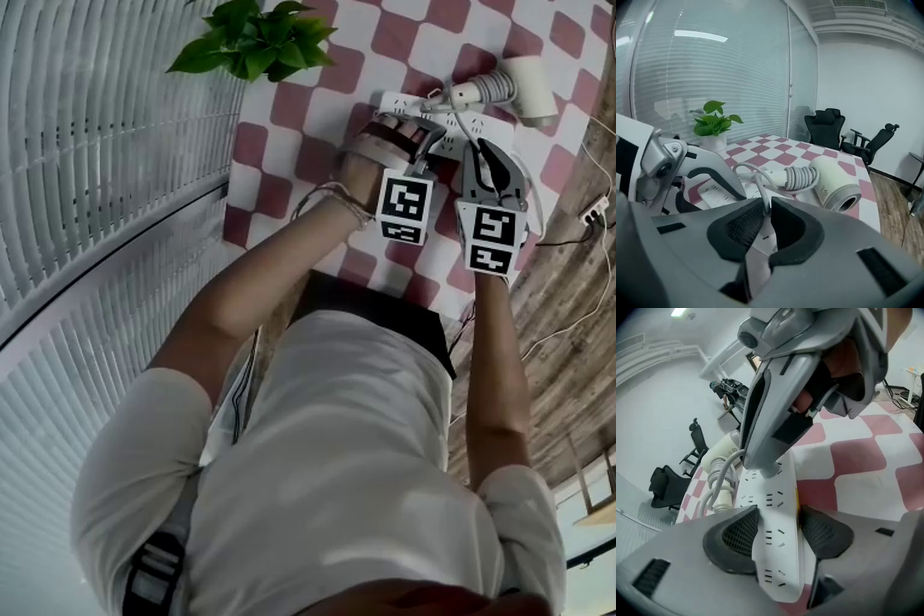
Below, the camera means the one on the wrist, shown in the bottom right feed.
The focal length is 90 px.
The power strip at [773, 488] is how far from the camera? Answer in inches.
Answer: Somewhere near 4.4 inches.
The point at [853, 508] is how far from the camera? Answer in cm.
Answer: Roughly 7.2 centimeters.
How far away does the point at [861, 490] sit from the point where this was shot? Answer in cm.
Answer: Looks like 7.8 centimeters.
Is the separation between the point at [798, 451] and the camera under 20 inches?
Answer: yes
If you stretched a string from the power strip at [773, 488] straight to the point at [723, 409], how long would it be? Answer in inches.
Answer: Roughly 118.5 inches.
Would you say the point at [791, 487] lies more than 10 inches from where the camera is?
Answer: no
